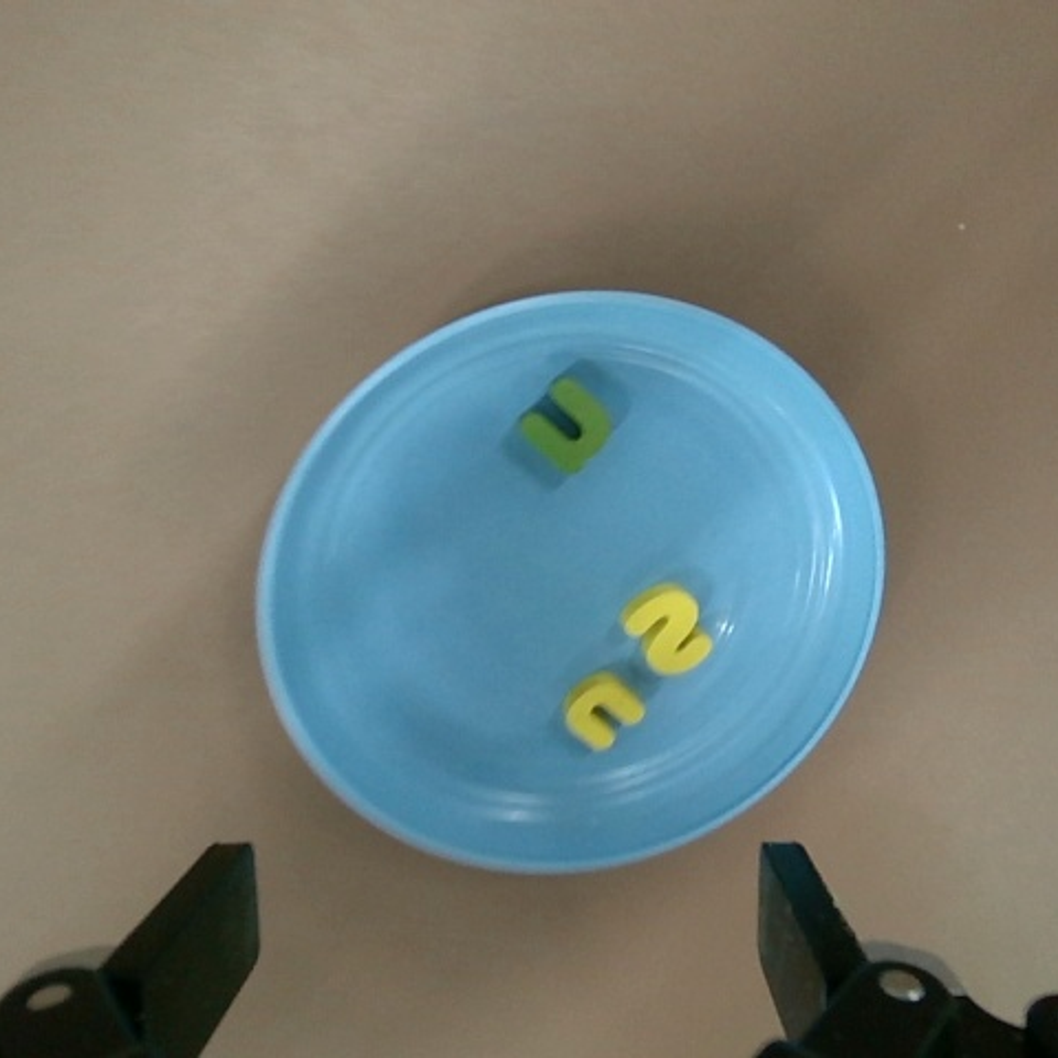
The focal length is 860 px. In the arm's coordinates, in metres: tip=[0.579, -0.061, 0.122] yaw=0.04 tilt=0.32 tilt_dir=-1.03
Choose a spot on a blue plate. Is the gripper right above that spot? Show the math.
Blue plate: pixel (426, 596)
Spot straight below the gripper: (471, 594)
Gap right in the image: about -0.015 m
Gap up in the image: about 0.001 m
Image right, in the arm's axes = (cos(yaw), sin(yaw)) = (cos(0.04), sin(0.04)) = (0.999, 0.040)
Image up, in the arm's axes = (-sin(yaw), cos(yaw)) = (-0.040, 0.999)
Move = gap right * image right + gap up * image up = -0.015 * (0.999, 0.040) + 0.001 * (-0.040, 0.999) = (-0.015, 0.000) m
New position = tip + move = (0.579, -0.061) + (-0.015, 0.000) = (0.564, -0.061) m
Length of the move = sqrt((-0.015)^2 + 0.000^2) = 0.015 m
Lined up (within 0.02 m)? 0.015 < 0.02, so yes
